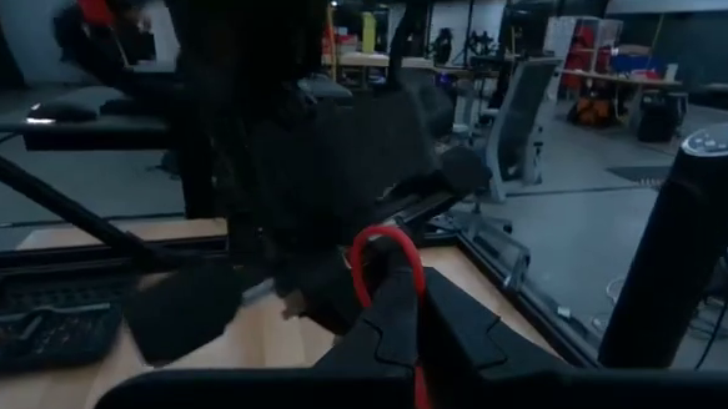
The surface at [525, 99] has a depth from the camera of 1.90 meters.
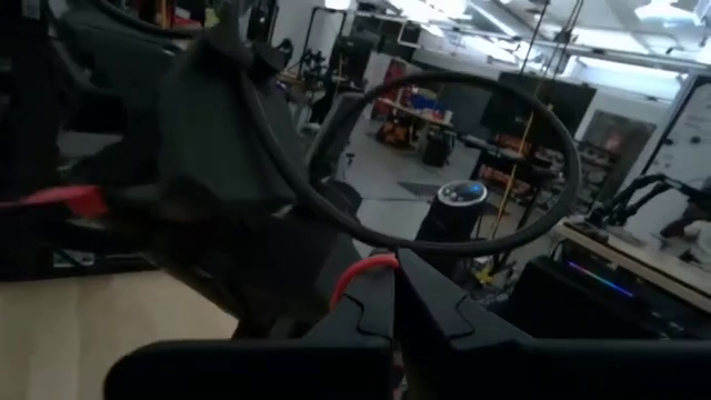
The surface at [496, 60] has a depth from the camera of 5.01 meters.
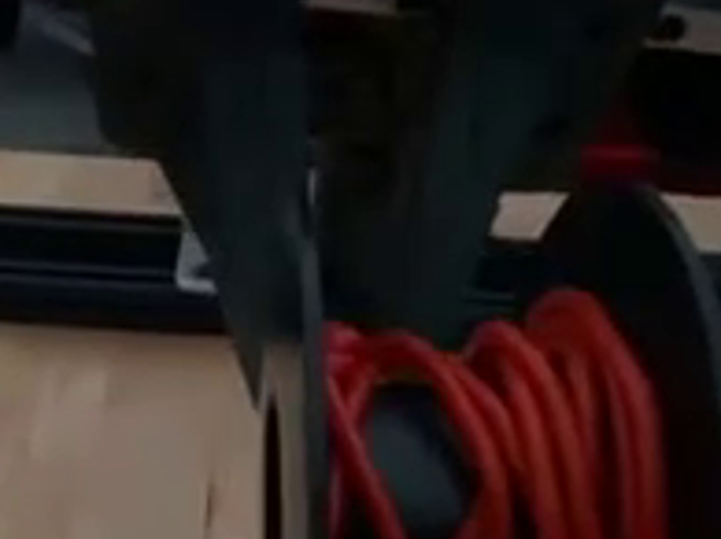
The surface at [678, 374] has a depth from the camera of 0.13 meters.
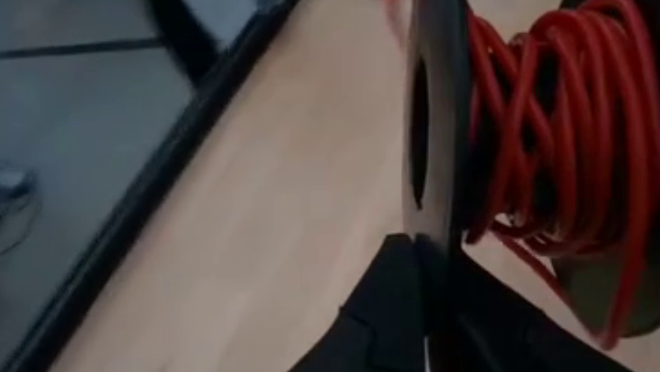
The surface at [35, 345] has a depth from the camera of 0.38 meters.
